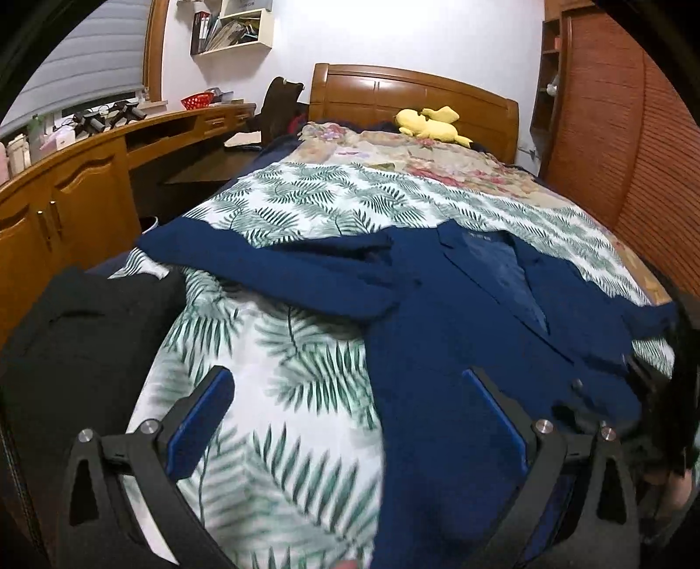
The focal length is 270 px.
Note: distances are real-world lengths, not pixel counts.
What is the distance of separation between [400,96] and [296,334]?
175.7 centimetres

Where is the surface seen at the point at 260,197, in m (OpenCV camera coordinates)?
(-0.189, -0.203, 0.537)

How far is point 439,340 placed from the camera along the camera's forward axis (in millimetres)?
235

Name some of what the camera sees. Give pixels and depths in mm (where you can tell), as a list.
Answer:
- wooden headboard (411, 94): 1360 mm
- black garment (83, 345)
- navy blue suit jacket (442, 333): 241 mm
- slatted wardrobe (630, 140)
- yellow plush toy (431, 124): 1324 mm

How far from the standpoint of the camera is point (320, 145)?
3.573 feet

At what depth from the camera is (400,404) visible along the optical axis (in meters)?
0.194

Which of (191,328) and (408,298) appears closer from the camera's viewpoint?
(191,328)

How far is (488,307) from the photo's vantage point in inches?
11.08

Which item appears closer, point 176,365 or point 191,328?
point 176,365

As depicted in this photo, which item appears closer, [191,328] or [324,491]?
[324,491]

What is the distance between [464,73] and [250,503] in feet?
7.154

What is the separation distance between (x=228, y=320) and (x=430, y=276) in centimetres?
22.8

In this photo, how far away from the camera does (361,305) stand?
0.259 m

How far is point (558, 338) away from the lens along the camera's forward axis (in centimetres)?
25.8

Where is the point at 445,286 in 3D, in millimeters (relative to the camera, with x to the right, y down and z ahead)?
(112, -6, 295)

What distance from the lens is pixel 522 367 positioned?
0.219m

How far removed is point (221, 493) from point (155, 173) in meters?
1.292

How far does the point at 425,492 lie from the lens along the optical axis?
0.421 ft
